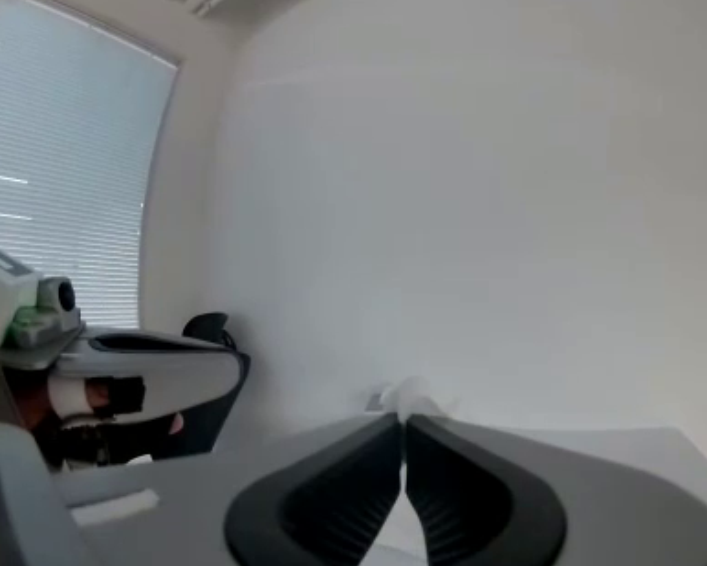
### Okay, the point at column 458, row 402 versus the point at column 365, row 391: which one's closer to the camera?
the point at column 458, row 402

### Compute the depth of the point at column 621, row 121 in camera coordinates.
0.400 metres

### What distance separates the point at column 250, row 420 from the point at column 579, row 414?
1.164 metres

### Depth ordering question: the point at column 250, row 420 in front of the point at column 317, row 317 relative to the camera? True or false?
false

